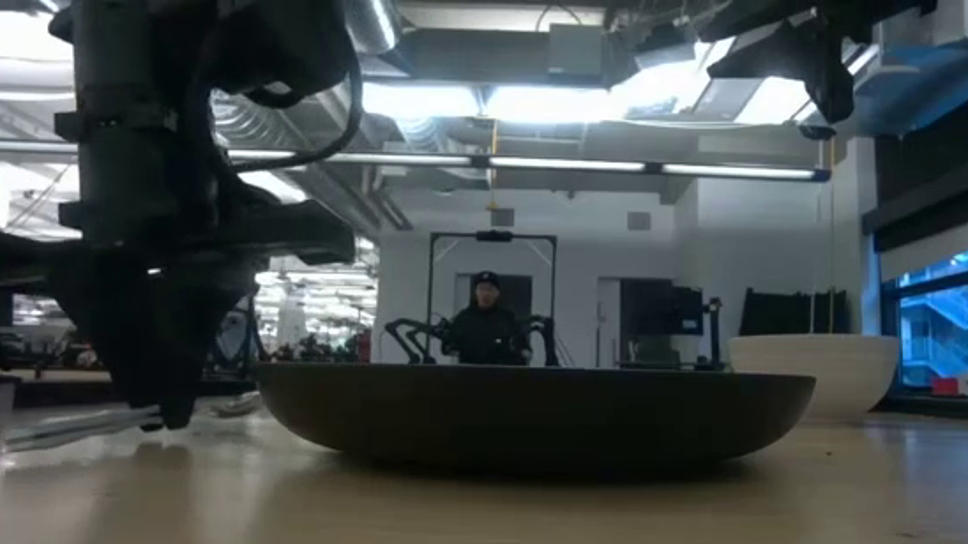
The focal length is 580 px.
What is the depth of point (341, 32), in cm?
27.8
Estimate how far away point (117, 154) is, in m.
0.259
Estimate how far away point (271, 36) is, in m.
0.242
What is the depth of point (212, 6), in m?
0.239
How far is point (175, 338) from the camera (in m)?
0.264
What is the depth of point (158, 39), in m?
0.252
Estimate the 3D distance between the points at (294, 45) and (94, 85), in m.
0.099
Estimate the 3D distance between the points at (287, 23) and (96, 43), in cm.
9.8
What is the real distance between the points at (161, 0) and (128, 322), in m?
0.144
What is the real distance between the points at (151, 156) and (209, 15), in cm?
7.0
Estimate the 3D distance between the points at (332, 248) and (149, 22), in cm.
13.6
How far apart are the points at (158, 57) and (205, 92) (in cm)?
2.5
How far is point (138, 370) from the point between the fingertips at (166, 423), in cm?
2.9
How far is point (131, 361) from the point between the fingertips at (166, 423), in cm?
3.4
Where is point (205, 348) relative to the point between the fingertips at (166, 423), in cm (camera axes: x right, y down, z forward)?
1.4, -3.6, 0.9
